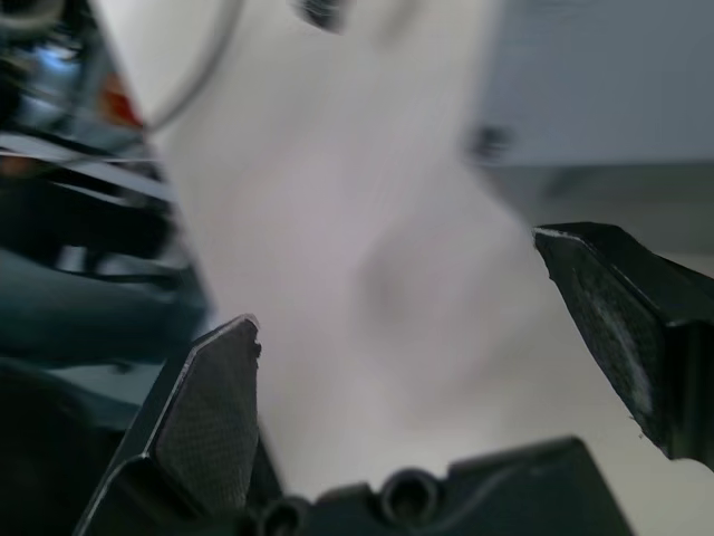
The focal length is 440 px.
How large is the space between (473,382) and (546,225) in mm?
46

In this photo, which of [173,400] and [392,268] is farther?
[392,268]

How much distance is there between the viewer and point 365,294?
0.473 ft

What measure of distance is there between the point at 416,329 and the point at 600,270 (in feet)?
0.210

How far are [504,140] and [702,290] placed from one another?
0.143 feet

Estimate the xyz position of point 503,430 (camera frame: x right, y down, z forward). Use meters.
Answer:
(0.037, 0.042, 0.110)

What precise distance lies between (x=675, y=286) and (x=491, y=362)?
58mm

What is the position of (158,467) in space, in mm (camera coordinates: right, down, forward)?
(-29, 30, 63)

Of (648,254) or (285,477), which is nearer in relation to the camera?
(648,254)

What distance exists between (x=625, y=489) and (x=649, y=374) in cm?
3.8

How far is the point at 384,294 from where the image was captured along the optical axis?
0.141 metres

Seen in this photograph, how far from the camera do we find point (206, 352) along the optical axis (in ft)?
0.275

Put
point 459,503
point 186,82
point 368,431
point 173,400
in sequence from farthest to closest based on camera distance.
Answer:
1. point 186,82
2. point 368,431
3. point 173,400
4. point 459,503

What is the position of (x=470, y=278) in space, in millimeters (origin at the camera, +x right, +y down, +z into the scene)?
(33, 4, 128)

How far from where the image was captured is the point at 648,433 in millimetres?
71

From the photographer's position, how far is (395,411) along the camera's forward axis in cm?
12.6

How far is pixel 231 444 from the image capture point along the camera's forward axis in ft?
0.255

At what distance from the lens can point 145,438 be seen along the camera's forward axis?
0.064 m

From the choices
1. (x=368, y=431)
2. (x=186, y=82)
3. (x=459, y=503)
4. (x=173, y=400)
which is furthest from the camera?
(x=186, y=82)

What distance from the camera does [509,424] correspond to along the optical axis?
0.109 m

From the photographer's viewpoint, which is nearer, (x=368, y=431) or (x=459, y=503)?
(x=459, y=503)

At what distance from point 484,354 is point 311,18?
16.7 centimetres

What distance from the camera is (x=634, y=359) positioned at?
2.75 inches
